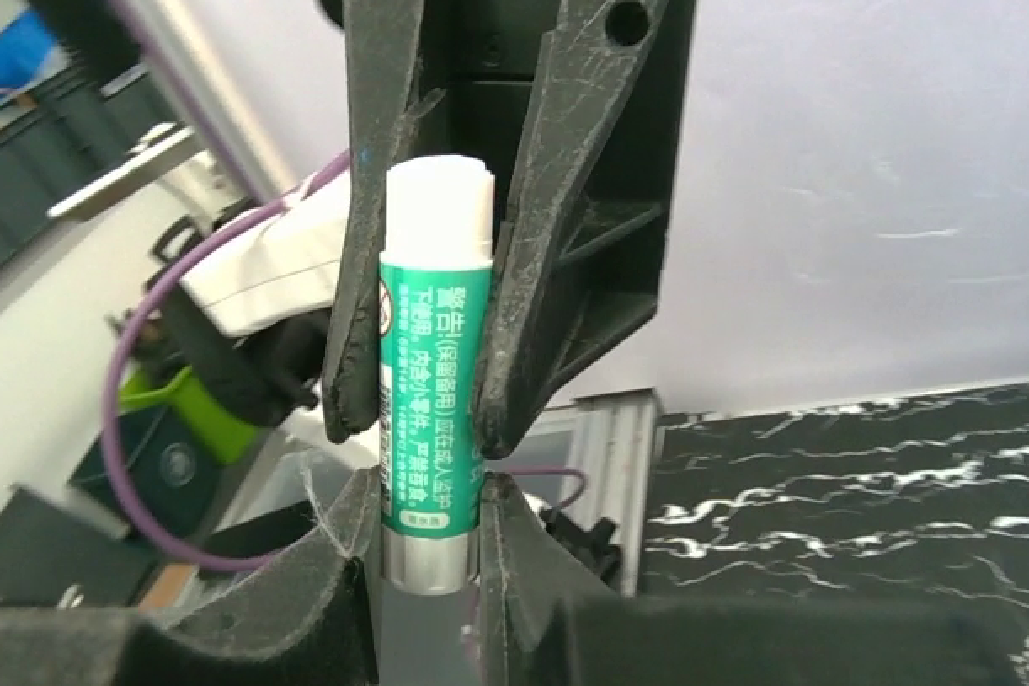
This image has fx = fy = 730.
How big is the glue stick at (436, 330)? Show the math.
Physical size ~ 7.6 cm
Endpoints: (436, 157), (436, 594)
Size in pixels = 594 - 157 = 437 px
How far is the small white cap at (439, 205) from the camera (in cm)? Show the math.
Physical size ~ 1.7 cm
Endpoints: (438, 267), (441, 156)
Size in pixels = sqrt((441 - 438)**2 + (267 - 156)**2) = 111 px
Distance from the camera = focal length * physical size / size in pixels = 730 * 1.7 / 111 = 11.2 cm
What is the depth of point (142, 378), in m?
2.555
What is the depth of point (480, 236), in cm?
11.3
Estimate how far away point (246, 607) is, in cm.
7.7
